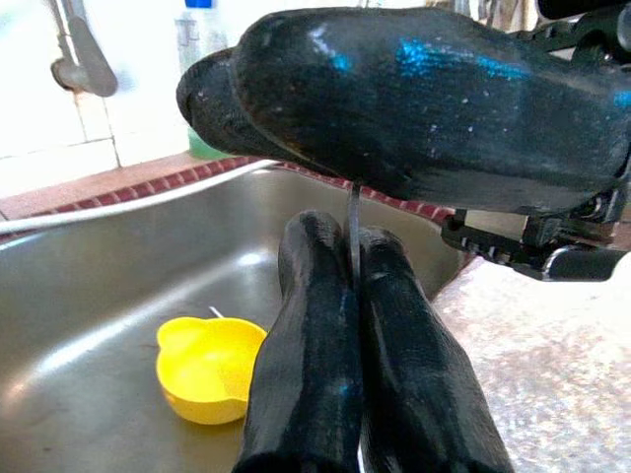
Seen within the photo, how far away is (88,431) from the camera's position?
13.90 inches

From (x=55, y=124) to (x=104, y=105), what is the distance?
5.6cm

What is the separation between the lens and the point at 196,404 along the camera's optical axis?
0.338m

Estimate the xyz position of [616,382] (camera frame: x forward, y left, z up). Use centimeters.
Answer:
(18.9, -14.3, -6.8)

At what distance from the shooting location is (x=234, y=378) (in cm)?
39.2

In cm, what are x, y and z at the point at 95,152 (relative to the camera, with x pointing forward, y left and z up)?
(46.0, 25.9, 10.2)

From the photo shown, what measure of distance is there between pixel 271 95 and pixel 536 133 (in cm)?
4.2

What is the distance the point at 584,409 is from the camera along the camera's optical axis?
0.579 feet

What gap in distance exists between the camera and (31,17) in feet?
1.235

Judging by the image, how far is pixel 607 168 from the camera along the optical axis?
78 mm

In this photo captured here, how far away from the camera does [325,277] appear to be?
7.1cm

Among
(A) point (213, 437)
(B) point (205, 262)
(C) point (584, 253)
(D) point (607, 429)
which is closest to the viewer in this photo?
(C) point (584, 253)

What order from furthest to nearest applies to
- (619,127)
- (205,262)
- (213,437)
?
(205,262) → (213,437) → (619,127)

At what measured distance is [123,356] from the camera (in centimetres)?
41.7

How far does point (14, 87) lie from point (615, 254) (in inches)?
19.31

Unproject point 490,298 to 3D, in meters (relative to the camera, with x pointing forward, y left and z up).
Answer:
(0.243, -0.106, -0.036)

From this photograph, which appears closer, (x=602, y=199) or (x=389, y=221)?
(x=602, y=199)

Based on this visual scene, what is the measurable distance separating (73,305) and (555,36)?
44.6cm

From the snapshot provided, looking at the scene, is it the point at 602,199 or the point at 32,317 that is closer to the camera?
the point at 602,199

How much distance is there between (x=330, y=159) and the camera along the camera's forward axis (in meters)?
0.061

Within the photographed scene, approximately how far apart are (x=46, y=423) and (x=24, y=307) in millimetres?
105

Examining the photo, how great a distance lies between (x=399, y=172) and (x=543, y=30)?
8.0 centimetres

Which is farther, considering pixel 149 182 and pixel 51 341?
pixel 149 182
